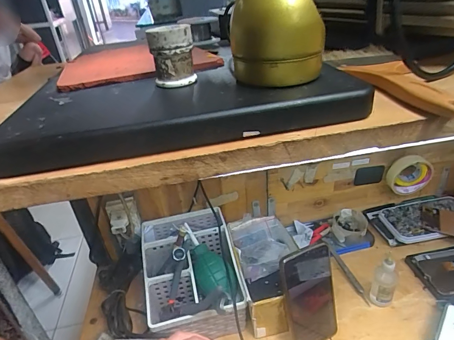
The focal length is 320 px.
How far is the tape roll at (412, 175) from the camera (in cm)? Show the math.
Endpoints: (385, 174), (432, 174)
True span: about 9.7 cm
Span in the image = 432 - 385 = 47 px
Distance = focal length * true span / span in the image = 320 * 9.7 / 47 = 66.0 cm
